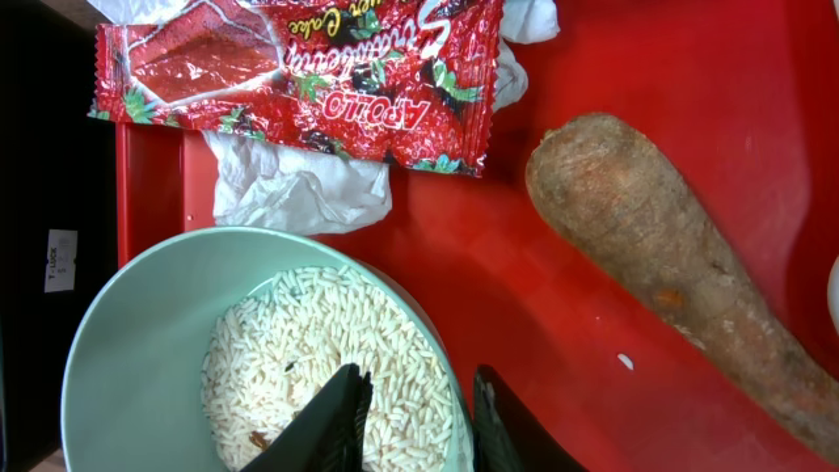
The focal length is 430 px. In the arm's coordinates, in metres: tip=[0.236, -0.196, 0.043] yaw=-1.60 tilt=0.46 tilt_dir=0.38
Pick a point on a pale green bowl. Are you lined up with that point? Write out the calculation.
Pale green bowl: pixel (135, 426)
Spot straight below the gripper: (445, 332)
Offset right in the image ≈ -0.090 m
Offset up in the image ≈ -0.026 m
Image right, in the arm's axes = (cos(yaw), sin(yaw)) = (cos(-1.60), sin(-1.60)) = (-0.029, -1.000)
Image up, in the arm's axes = (-sin(yaw), cos(yaw)) = (1.000, -0.029)
Move = offset right × image right + offset up × image up = -0.090 × (-0.029, -1.000) + (-0.026) × (1.000, -0.029) = (-0.023, 0.091) m
Goal = tip + move = (0.236, -0.196) + (-0.023, 0.091) = (0.213, -0.105) m
Distance to move = √((-0.023)² + 0.091²) = 0.094 m
Lined up (within 0.02 m)? 0.094 ≥ 0.02, so no
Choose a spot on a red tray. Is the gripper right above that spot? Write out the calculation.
Red tray: pixel (712, 71)
Spot straight below the gripper: (445, 332)
Offset right in the image ≈ 0.078 m
Offset up in the image ≈ 0.082 m
Image right, in the arm's axes = (cos(yaw), sin(yaw)) = (cos(-1.60), sin(-1.60)) = (-0.029, -1.000)
Image up, in the arm's axes = (-sin(yaw), cos(yaw)) = (1.000, -0.029)
Move = offset right × image right + offset up × image up = 0.078 × (-0.029, -1.000) + 0.082 × (1.000, -0.029) = (0.080, -0.080) m
Goal = tip + move = (0.236, -0.196) + (0.080, -0.080) = (0.316, -0.276) m
Distance to move = √(0.080² + (-0.080)²) = 0.113 m
Lined up (within 0.02 m)? 0.113 ≥ 0.02, so no
